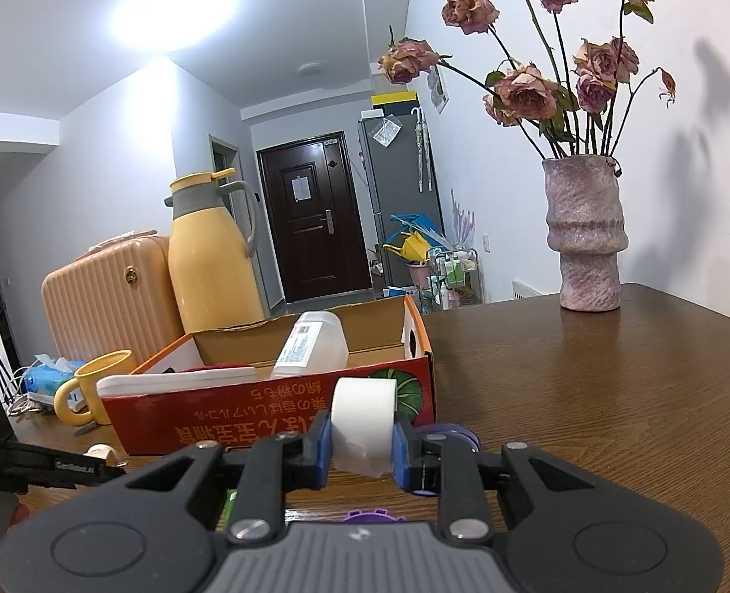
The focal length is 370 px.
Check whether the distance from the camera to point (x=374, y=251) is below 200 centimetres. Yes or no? No
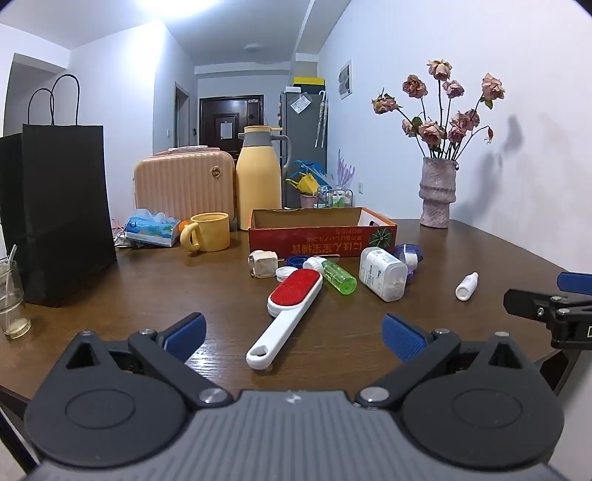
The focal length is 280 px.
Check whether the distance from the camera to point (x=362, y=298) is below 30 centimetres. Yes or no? No
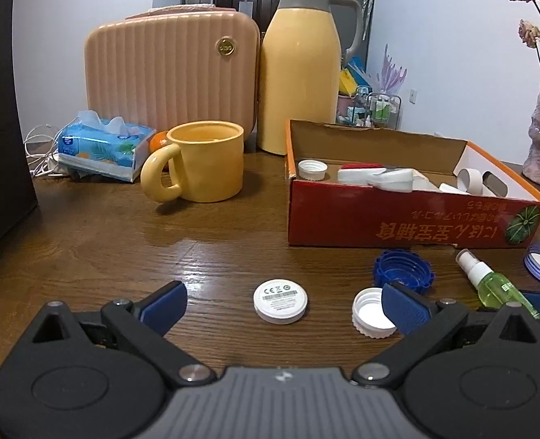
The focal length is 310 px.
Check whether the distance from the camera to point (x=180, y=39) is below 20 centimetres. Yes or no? No
